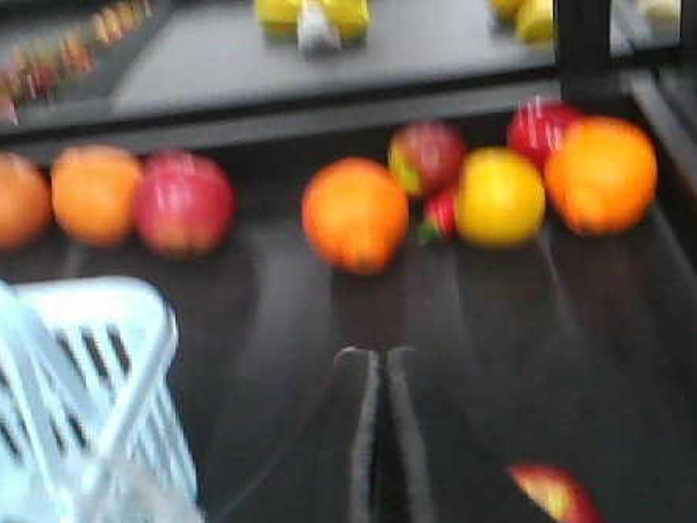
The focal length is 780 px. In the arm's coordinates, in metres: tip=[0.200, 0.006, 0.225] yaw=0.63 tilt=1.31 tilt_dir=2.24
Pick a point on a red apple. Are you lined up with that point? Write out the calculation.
Red apple: pixel (564, 501)
Where the gripper would land if lowered vertically: below the picture
Error right in the picture ≈ 0.052 m
Error up in the picture ≈ 0.136 m
Picture right, in the arm's axes = (cos(yaw), sin(yaw)) = (cos(0.63), sin(0.63)) = (0.808, 0.589)
Picture up, in the arm's axes = (-sin(yaw), cos(yaw)) = (-0.589, 0.808)
Move = error right × picture right + error up × picture up = 0.052 × (0.808, 0.589) + 0.136 × (-0.589, 0.808) = (-0.038, 0.141) m
Goal = tip + move = (0.200, 0.006) + (-0.038, 0.141) = (0.162, 0.147) m
Length of the move = √((-0.038)² + 0.141²) = 0.146 m
Lined up (within 0.02 m)? 0.146 ≥ 0.02, so no
